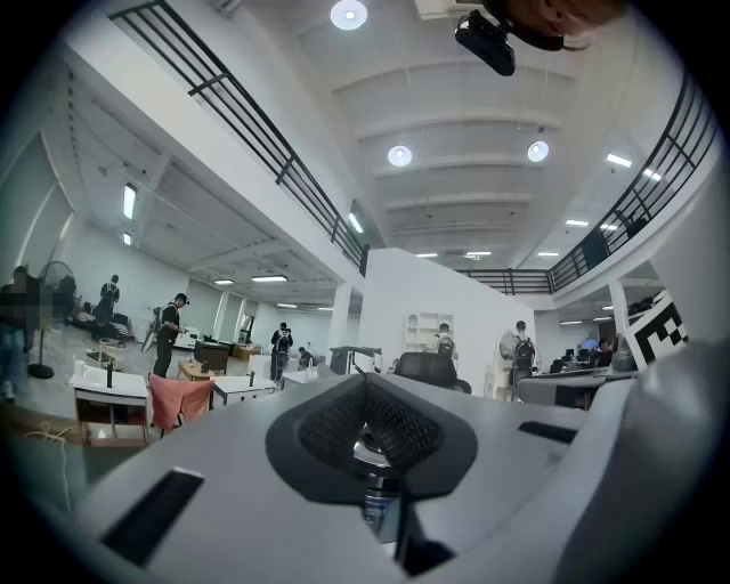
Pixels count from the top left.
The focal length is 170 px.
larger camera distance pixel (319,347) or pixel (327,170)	Pixel (319,347)
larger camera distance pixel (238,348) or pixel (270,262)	Pixel (238,348)
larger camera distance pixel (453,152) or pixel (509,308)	Pixel (453,152)
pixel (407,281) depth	4.1 m
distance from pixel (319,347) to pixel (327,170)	5.3 m
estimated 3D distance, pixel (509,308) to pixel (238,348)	7.8 m
